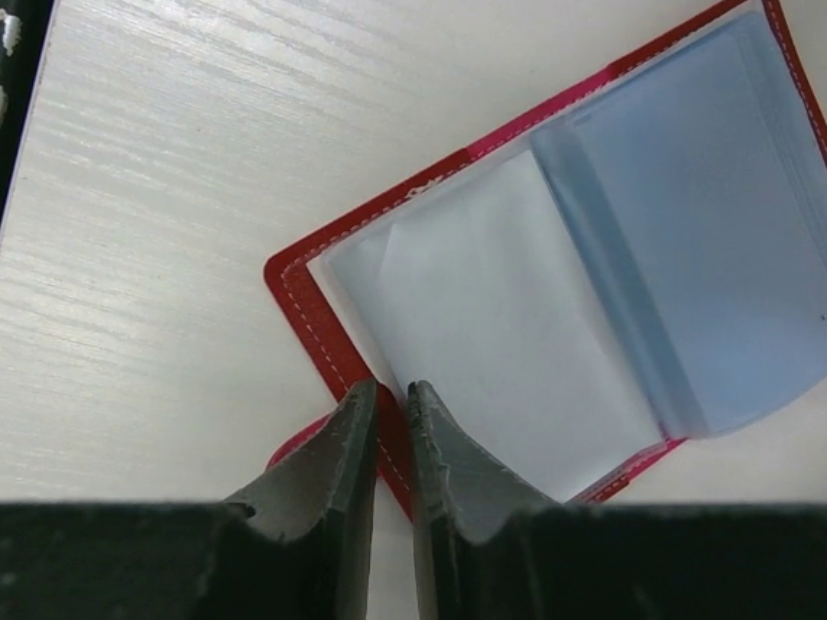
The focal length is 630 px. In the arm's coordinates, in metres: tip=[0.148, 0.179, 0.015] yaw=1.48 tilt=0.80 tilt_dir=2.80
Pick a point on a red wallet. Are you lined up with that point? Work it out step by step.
Red wallet: pixel (674, 363)
Spot straight below the gripper: (382, 384)
Error right in the picture ≈ 0.076 m
Error up in the picture ≈ 0.004 m
Picture right, in the arm's axes = (cos(yaw), sin(yaw)) = (cos(1.48), sin(1.48)) = (0.091, 0.996)
Picture up, in the arm's axes = (-sin(yaw), cos(yaw)) = (-0.996, 0.091)
Move = error right × picture right + error up × picture up = 0.076 × (0.091, 0.996) + 0.004 × (-0.996, 0.091) = (0.003, 0.076) m
Target = tip + move = (0.148, 0.179) + (0.003, 0.076) = (0.151, 0.255) m
Distance to move = √(0.003² + 0.076²) = 0.076 m
Lined up (within 0.02 m)? 0.076 ≥ 0.02, so no
